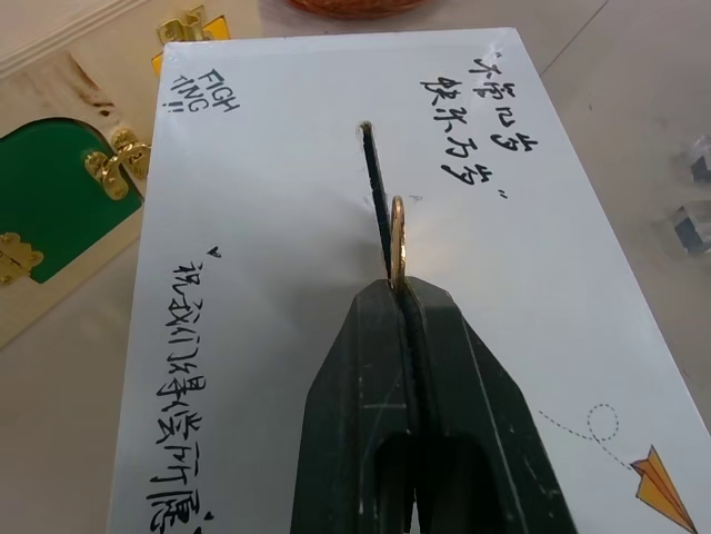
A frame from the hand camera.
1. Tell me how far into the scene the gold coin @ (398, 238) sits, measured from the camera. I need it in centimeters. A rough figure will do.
I'd say 11 cm.
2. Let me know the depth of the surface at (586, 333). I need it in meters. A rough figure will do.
It's roughly 0.10 m from the lens.
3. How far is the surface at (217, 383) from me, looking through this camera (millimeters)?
It's about 93 mm away.
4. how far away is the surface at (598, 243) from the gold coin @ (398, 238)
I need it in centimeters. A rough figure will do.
Around 5 cm.
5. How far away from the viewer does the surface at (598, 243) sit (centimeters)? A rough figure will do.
Looks like 11 cm.
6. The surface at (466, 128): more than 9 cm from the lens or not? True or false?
true
